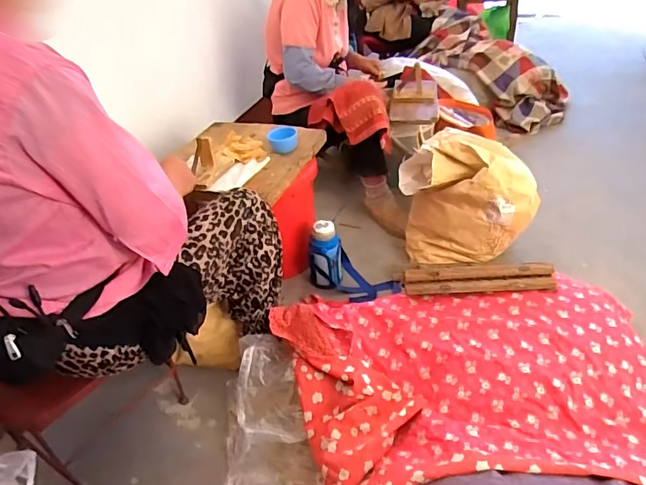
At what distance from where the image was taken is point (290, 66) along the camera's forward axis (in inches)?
61.94

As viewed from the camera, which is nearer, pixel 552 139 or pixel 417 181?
pixel 417 181

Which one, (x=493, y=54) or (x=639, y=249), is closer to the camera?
(x=639, y=249)

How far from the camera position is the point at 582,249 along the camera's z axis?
4.612ft

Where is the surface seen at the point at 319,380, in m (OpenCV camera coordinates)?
(-0.008, 0.284, 0.965)

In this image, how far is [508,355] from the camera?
2.885 feet

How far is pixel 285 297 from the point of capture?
137.2 cm

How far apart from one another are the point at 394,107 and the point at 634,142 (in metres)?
1.044

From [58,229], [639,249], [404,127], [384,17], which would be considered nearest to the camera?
[58,229]

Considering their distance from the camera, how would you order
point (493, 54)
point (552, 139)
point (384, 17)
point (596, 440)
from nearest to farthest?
point (596, 440), point (552, 139), point (493, 54), point (384, 17)

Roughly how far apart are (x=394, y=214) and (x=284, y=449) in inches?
34.77

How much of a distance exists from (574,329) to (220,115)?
5.710 feet

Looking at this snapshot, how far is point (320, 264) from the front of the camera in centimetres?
134.3

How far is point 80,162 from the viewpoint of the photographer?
0.622 metres

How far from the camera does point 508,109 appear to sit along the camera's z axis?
85.82 inches

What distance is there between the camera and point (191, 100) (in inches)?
81.23

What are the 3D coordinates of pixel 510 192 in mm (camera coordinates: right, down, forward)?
(495, -132, 1239)

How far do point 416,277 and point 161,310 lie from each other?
0.532m

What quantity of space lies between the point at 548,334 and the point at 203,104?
5.661 feet

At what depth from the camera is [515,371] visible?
857 mm

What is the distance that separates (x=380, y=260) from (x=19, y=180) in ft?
3.644

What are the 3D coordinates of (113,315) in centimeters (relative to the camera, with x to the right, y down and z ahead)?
(-34.8, 12.1, 77.7)

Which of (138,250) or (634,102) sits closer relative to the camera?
(138,250)
